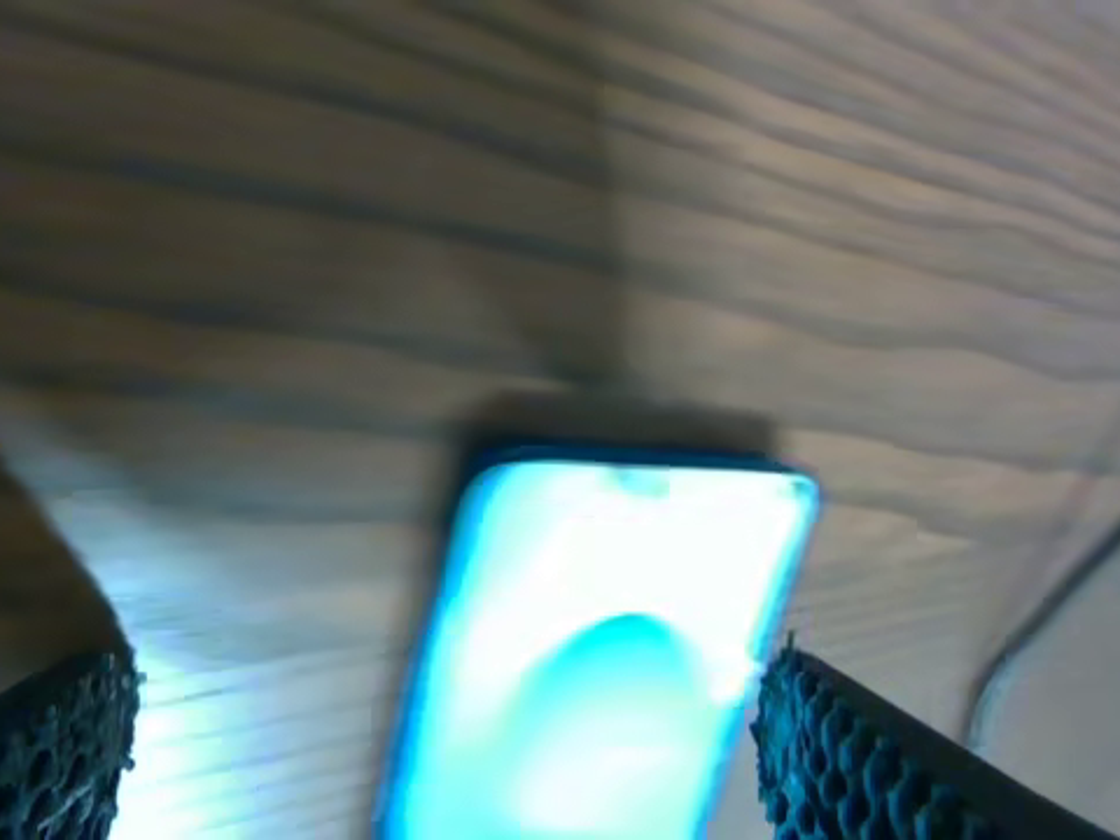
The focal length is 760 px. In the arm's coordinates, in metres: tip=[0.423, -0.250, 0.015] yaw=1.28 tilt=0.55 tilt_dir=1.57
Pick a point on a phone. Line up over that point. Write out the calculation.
Phone: pixel (624, 549)
Spot straight below the gripper: (374, 612)
Offset right in the picture ≈ 0.039 m
Offset up in the picture ≈ 0.005 m
Picture right, in the arm's axes = (cos(yaw), sin(yaw)) = (cos(1.28), sin(1.28)) = (0.287, 0.958)
Picture up, in the arm's axes = (-sin(yaw), cos(yaw)) = (-0.958, 0.287)
Move = offset right × picture right + offset up × picture up = 0.039 × (0.287, 0.958) + 0.005 × (-0.958, 0.287) = (0.006, 0.039) m
Target = tip + move = (0.423, -0.250) + (0.006, 0.039) = (0.429, -0.211) m
Length of the move = √(0.006² + 0.039²) = 0.039 m
Lined up already (within 0.02 m)? 0.039 ≥ 0.02, so no
